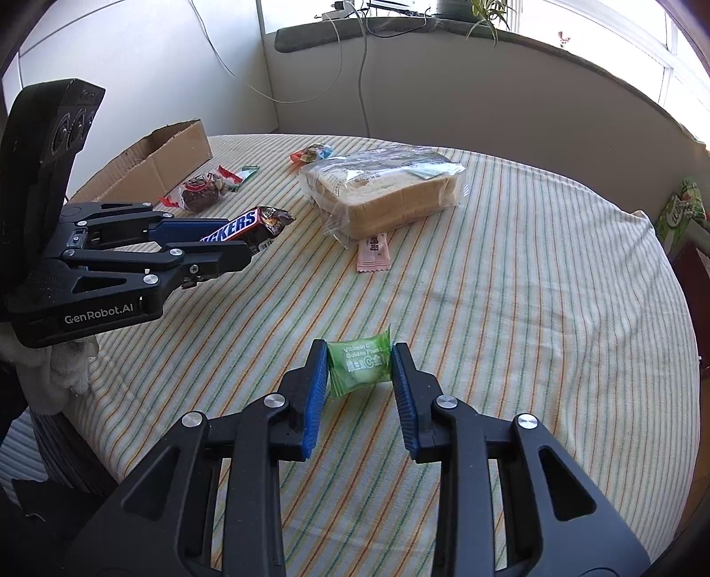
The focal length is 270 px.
Operator: What's the minimum gripper opening that fits around the small pink sachet?
Robot: Something like 2.2 centimetres.
Operator: If you measured from the camera, would the green candy packet or the small pink sachet be closer?
Robot: The green candy packet is closest.
Operator: which is nearer, the cardboard box or the bar
Robot: The nearer one is the bar.
